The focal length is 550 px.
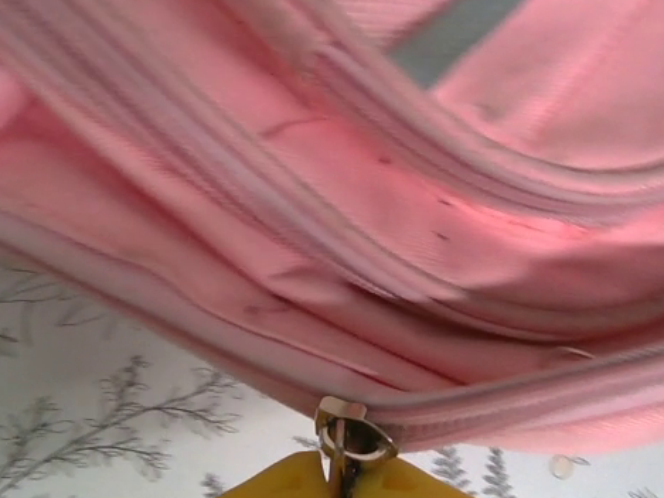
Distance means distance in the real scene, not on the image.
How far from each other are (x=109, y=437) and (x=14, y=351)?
35 millimetres

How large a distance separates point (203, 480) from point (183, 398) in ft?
0.08

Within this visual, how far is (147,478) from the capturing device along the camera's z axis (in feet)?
0.49

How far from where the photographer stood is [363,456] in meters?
0.08

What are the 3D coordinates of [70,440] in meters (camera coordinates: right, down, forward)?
(-0.072, 0.053, 0.147)

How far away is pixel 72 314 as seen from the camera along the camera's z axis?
6.07 inches

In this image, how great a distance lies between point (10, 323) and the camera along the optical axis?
14.9 cm

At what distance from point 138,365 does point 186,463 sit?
31 mm

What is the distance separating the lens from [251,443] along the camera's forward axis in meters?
0.16

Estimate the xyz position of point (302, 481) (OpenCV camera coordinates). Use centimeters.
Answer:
(-0.4, 3.4, 7.9)

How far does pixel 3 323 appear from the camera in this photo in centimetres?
14.9

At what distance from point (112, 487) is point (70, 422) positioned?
22 millimetres

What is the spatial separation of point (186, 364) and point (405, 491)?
0.331 feet

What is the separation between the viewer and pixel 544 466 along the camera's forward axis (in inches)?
7.42

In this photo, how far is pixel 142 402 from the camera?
15.5 cm

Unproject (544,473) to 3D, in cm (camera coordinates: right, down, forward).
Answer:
(7.4, 7.8, 18.8)

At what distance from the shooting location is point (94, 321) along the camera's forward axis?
155 mm
